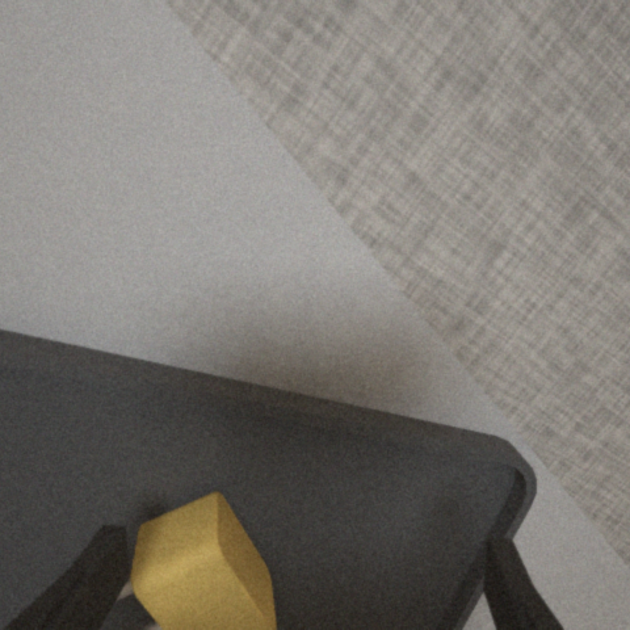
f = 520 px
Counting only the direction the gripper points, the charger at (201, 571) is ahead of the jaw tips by 0.009 m.
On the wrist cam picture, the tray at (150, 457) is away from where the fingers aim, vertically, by 0.011 m up.
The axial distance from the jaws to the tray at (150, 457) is 0.026 m.
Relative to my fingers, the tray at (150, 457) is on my left.
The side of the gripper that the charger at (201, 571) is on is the left.
